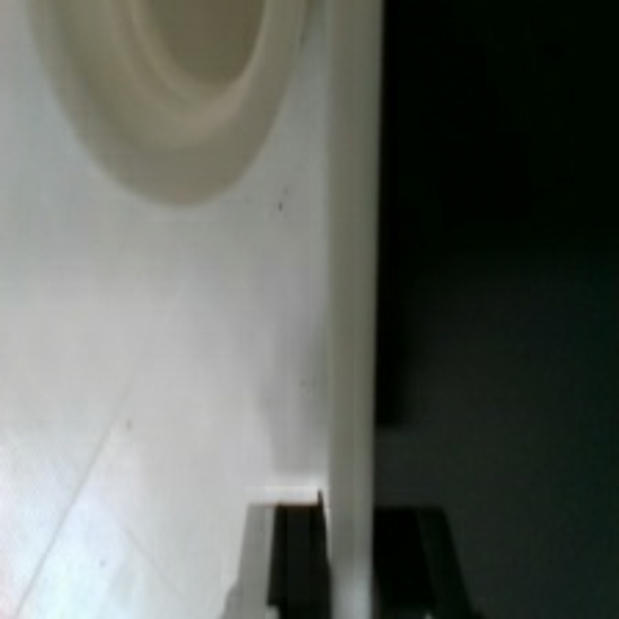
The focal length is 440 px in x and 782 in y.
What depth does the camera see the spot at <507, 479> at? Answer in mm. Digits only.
113
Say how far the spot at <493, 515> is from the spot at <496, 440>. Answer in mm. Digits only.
13
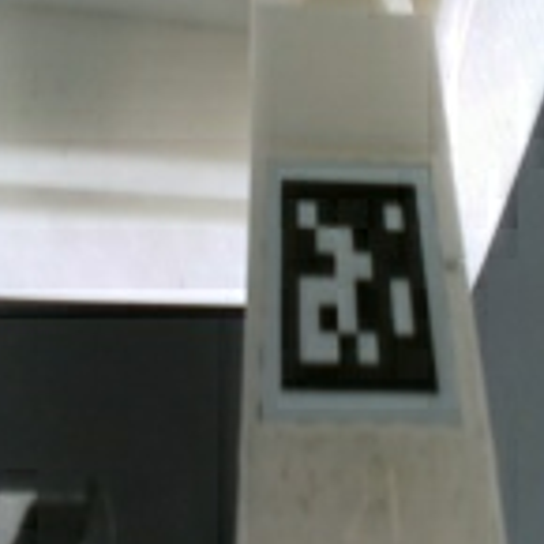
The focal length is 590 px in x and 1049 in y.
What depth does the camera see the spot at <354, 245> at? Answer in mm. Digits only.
84
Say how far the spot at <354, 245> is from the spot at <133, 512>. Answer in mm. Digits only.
222
